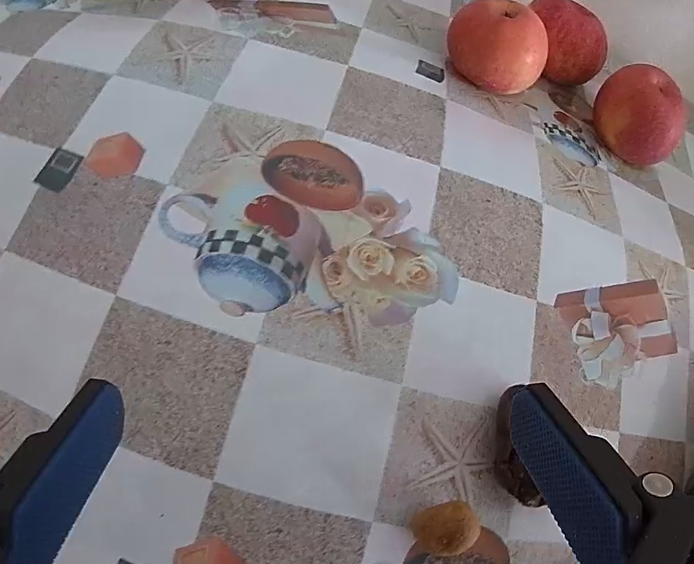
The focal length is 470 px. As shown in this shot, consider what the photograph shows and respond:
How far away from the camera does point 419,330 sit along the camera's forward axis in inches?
8.56

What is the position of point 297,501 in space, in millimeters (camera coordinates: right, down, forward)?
(-19, 89, 173)

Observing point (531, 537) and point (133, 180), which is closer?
point (531, 537)

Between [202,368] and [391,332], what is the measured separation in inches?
3.40

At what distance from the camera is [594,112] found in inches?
12.41

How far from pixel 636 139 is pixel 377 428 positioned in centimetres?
27.6

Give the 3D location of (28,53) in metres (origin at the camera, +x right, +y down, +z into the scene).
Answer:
(-0.210, -0.149, 0.228)

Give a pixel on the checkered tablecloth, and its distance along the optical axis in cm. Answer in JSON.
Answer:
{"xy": [306, 418], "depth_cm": 18.9}

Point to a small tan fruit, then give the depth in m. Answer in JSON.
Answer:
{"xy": [446, 526], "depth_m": 0.162}

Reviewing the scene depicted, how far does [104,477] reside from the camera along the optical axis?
0.515ft

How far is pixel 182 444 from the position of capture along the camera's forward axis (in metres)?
0.172

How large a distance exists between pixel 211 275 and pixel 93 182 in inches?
3.20

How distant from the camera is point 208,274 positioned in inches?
8.05

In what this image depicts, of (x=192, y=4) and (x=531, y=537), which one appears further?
(x=192, y=4)

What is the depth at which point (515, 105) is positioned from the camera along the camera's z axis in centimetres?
30.6

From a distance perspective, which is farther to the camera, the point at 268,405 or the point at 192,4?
the point at 192,4

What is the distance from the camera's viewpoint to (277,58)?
267 mm

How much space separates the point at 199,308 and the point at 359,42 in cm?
21.6

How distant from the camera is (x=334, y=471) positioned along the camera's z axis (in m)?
0.182
